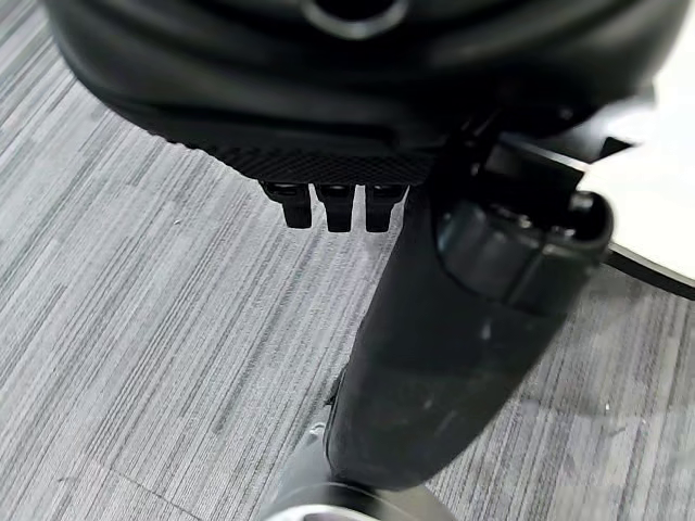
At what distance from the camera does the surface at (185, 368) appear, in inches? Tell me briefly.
The depth of the surface at (185, 368) is 23.6in.
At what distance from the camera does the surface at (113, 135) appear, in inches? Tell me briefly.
The depth of the surface at (113, 135) is 30.0in.
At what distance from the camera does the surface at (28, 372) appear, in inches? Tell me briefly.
The depth of the surface at (28, 372) is 23.9in.
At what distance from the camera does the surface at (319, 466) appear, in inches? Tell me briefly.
The depth of the surface at (319, 466) is 7.0in.
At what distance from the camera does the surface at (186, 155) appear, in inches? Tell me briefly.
The depth of the surface at (186, 155) is 29.0in.
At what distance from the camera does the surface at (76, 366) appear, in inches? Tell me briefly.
The depth of the surface at (76, 366) is 23.9in.
